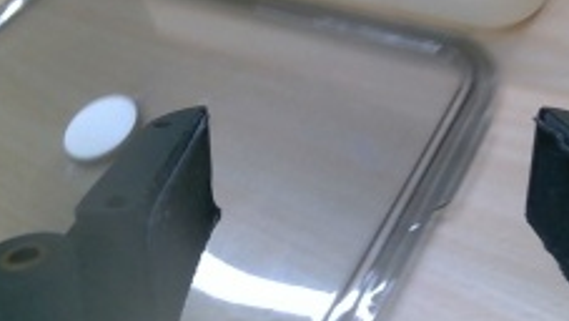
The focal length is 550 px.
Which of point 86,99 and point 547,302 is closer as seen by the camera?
point 547,302

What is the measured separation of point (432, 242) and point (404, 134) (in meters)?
0.04

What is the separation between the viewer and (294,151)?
21.4 centimetres

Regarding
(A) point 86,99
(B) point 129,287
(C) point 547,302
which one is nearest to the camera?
(B) point 129,287

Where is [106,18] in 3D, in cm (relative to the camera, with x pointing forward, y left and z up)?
(31.0, 10.0, 8.1)

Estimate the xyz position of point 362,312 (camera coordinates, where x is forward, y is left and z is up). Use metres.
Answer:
(0.170, -0.024, -0.046)

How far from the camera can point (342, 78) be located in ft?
0.75

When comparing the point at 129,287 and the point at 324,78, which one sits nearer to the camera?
the point at 129,287

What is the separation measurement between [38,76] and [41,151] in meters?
0.06

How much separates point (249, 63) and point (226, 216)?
0.261 ft

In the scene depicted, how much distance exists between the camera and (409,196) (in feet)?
0.61

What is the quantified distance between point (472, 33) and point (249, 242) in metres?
0.12

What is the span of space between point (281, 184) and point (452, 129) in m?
0.07

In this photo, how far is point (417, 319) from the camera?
0.16 metres

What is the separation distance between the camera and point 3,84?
30.2 centimetres

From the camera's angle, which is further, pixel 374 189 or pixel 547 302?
pixel 374 189

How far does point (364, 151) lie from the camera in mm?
204

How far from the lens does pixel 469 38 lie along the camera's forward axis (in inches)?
8.65

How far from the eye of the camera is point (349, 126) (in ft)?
0.70

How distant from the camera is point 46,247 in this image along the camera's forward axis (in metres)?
0.07

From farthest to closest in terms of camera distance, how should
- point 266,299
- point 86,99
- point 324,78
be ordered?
point 86,99, point 324,78, point 266,299

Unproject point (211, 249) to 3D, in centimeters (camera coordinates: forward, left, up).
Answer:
(20.0, 2.5, -3.1)

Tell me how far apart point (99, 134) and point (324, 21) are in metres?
0.12
